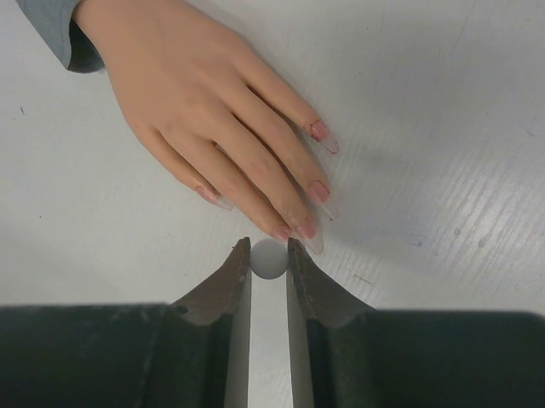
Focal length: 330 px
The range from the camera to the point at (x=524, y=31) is 143 millimeters.
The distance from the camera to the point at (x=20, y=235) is 301 millimeters.
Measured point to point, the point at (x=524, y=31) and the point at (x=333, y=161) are 100 millimeters apart.
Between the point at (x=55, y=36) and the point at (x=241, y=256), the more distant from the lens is the point at (x=55, y=36).
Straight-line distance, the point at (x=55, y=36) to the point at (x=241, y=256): 188 millimeters.
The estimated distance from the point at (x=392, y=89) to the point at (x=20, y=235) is 332 millimeters.
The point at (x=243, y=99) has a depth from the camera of 170 millimeters.
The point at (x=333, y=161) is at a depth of 182 millimeters.
